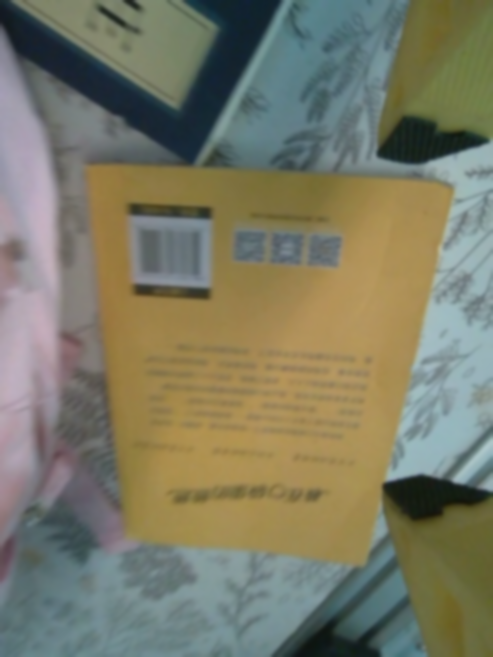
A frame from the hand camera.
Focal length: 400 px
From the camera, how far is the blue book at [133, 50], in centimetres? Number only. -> 13.8
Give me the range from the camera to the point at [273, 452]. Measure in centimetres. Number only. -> 20.5
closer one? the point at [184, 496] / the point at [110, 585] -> point at [184, 496]
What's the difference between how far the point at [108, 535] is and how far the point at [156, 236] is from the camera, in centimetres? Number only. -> 9.1
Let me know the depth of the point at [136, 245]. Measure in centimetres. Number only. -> 16.6
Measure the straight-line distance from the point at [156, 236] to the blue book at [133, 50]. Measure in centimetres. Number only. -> 6.5
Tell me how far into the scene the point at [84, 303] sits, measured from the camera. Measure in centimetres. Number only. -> 19.1
